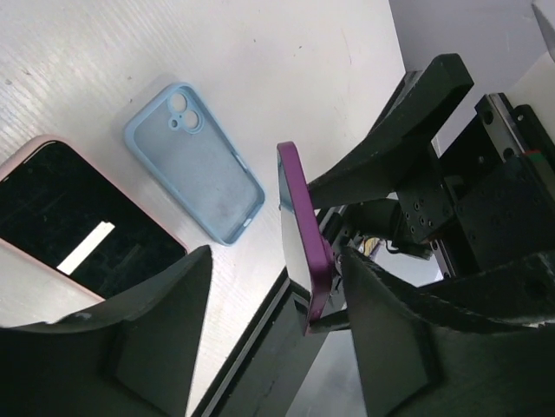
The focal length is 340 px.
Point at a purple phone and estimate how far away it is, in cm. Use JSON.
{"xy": [309, 254], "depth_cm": 12.9}
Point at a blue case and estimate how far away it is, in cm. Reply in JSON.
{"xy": [193, 160], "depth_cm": 30.7}
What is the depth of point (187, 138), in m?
0.299
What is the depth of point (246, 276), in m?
0.384
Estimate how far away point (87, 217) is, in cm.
24.0
